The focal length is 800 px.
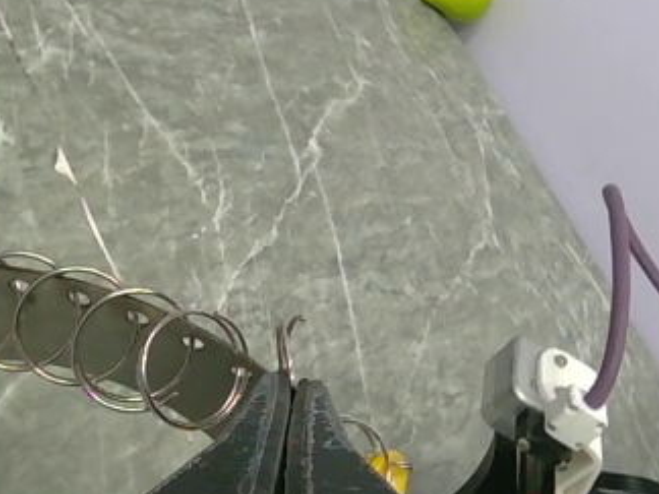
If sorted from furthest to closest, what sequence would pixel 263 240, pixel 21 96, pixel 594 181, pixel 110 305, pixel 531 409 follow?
pixel 594 181 → pixel 263 240 → pixel 21 96 → pixel 531 409 → pixel 110 305

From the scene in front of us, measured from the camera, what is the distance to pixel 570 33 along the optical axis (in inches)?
36.66

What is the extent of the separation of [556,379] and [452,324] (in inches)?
12.44

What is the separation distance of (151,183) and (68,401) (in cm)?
16.9

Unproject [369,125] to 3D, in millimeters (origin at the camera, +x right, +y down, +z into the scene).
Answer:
(36, -110, 732)

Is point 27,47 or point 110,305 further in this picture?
point 27,47

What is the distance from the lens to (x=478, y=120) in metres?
0.886

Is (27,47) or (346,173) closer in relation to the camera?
(27,47)

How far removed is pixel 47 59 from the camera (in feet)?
1.696

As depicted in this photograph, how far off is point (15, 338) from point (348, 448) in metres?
0.087

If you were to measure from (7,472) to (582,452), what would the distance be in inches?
10.03

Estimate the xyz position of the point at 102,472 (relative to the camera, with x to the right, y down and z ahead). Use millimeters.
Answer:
(-111, 111, 384)

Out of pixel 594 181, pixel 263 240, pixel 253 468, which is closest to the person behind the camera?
pixel 253 468

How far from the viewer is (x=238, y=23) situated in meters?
0.682

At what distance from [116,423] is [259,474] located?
1.087 ft

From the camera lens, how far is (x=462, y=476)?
550 mm

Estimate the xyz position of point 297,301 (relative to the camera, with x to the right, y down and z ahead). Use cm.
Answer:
(-2.1, 3.8, 54.1)

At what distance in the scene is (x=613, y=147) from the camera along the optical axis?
0.910m

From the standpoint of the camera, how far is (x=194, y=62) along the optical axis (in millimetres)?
614

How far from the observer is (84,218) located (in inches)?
18.30

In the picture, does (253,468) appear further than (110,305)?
No

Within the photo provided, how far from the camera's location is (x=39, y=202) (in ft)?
1.480

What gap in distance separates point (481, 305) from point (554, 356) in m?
0.349
